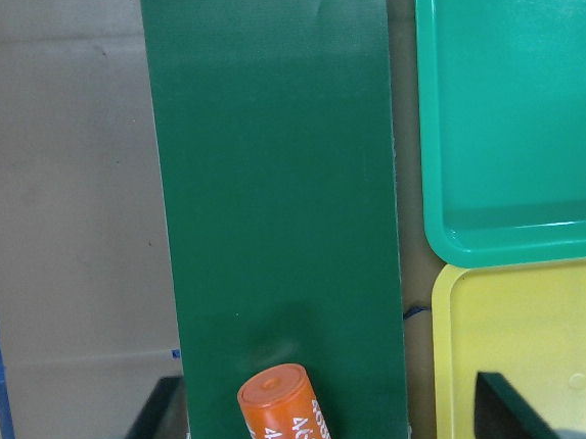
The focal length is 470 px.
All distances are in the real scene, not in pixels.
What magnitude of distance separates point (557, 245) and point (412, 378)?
6.26 inches

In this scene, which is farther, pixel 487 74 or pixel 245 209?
pixel 487 74

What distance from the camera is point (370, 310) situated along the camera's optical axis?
12.40 inches

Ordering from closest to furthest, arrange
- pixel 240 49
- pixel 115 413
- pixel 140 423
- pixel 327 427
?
pixel 140 423
pixel 240 49
pixel 327 427
pixel 115 413

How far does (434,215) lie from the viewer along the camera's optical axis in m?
0.355

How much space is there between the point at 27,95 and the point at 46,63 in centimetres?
2.8

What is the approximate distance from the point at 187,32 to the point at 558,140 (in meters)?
0.297

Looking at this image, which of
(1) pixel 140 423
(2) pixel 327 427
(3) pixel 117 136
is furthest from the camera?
(3) pixel 117 136

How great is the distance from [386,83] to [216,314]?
0.183 m

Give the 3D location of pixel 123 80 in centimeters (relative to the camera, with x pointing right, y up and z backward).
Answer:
(-12.7, 10.5, -35.3)

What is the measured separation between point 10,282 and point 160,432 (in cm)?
31.3

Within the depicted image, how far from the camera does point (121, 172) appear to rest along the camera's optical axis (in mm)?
363

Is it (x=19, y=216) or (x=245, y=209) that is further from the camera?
(x=19, y=216)

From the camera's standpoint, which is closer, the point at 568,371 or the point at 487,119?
the point at 487,119

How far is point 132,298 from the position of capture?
377mm

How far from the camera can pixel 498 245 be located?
1.194ft

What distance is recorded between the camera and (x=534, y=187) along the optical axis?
1.252ft

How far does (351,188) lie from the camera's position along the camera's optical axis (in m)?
0.302

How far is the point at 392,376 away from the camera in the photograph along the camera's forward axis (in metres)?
0.322

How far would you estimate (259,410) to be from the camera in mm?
273

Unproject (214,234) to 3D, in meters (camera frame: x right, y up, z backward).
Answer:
(-0.050, -0.009, -0.300)

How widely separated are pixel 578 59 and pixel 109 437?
487 millimetres

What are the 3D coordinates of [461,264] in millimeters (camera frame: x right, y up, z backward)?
(128, -35, -359)
